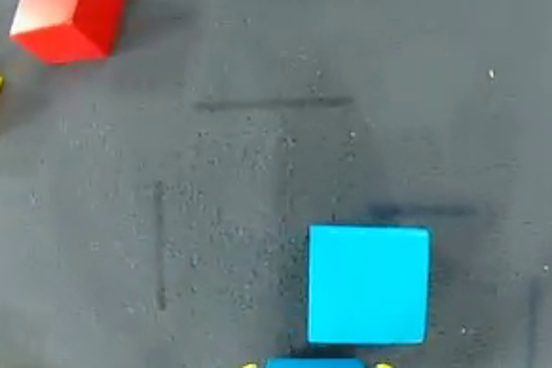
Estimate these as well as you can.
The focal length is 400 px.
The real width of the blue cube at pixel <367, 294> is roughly 0.030 m.
